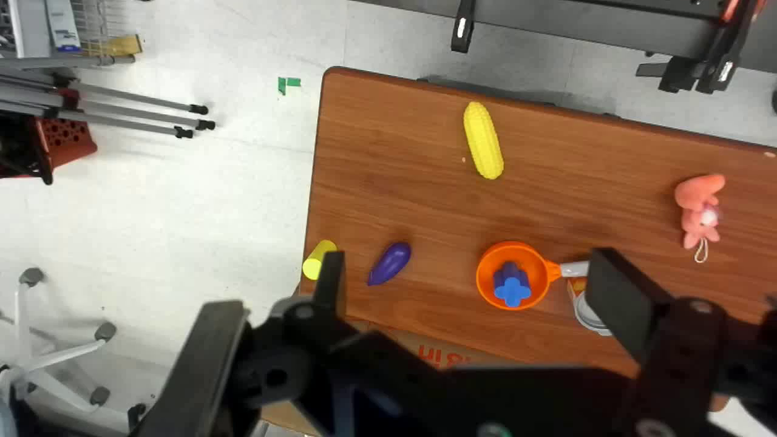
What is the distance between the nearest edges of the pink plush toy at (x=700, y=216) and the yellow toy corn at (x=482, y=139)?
about 0.195 m
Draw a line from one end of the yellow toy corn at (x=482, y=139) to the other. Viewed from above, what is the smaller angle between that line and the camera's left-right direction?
about 68°
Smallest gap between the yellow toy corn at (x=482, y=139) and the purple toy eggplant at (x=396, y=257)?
about 0.138 m
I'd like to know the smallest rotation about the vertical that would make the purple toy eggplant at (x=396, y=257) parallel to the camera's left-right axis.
about 51°
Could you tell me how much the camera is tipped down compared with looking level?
about 66°
